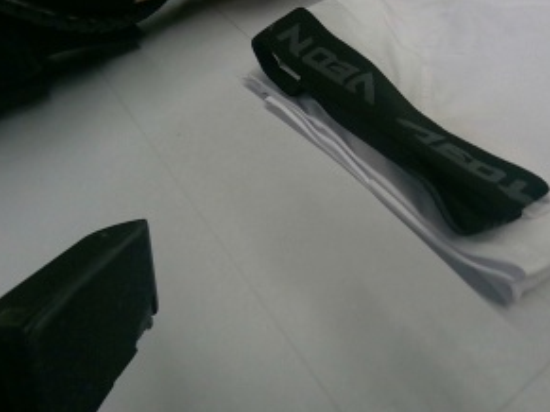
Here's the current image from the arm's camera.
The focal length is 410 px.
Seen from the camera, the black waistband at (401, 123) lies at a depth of 7.1 inches.
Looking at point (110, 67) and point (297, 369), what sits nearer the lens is point (297, 369).
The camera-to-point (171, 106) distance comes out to 10.1 inches.
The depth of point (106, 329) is 2.9 inches.
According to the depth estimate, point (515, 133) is 7.7 inches from the camera.
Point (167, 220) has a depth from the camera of 8.5 inches.
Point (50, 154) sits 10.1 inches from the camera.
